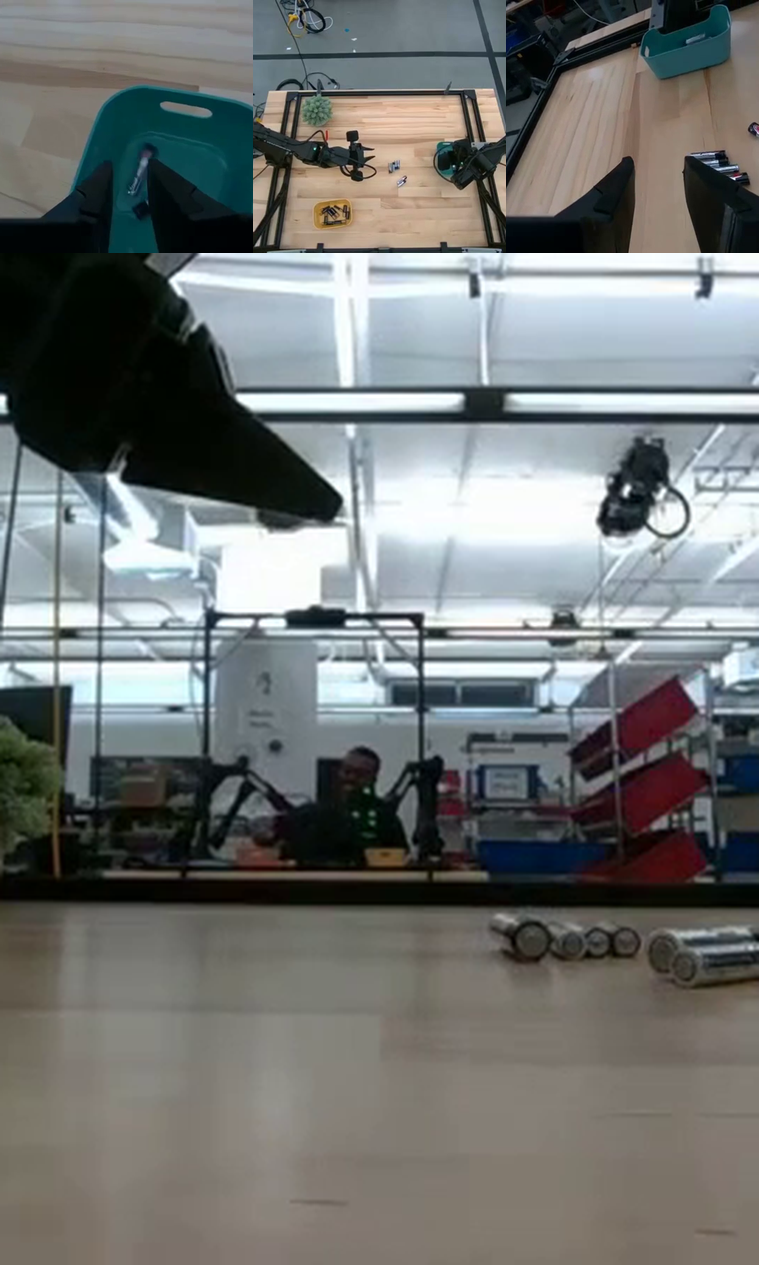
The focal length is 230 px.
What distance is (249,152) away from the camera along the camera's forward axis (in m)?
0.149

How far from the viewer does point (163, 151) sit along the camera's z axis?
18.9cm

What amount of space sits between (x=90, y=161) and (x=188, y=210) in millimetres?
93

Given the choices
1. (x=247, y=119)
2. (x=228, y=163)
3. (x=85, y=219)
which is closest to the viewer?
(x=85, y=219)

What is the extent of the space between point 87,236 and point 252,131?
0.125m

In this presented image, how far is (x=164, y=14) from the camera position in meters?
0.237

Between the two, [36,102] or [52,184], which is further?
[36,102]

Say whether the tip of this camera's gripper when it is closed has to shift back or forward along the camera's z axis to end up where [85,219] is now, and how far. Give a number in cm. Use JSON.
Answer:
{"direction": "back", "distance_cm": 6.3}

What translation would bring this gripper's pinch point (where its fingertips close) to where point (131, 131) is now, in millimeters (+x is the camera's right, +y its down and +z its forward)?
(4, -15, 80)

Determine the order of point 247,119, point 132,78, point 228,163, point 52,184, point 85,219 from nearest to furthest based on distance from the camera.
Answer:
point 85,219 < point 247,119 < point 228,163 < point 52,184 < point 132,78

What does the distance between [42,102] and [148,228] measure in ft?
0.506

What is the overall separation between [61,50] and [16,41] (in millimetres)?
66

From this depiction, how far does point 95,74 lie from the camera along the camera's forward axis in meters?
0.229

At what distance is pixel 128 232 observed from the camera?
174 mm

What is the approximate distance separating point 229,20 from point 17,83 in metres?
0.223

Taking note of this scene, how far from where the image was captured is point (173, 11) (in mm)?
237

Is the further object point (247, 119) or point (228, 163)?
point (228, 163)

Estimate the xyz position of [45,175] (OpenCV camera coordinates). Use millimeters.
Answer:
(-74, 45, 202)

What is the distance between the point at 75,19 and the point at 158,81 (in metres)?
0.128

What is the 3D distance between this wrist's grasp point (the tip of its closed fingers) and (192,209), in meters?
0.051

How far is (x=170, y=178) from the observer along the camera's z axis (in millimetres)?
82

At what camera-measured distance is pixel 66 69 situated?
0.237 meters

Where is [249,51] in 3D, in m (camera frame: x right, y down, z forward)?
(0.105, -0.065, 0.208)

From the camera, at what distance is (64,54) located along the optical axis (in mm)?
245

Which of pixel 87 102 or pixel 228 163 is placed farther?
pixel 87 102

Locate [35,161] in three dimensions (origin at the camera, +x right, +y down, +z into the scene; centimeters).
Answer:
(-8.6, 3.3, 20.9)

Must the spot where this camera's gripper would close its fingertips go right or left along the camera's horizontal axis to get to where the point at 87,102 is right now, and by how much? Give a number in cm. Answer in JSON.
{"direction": "left", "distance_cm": 3.8}
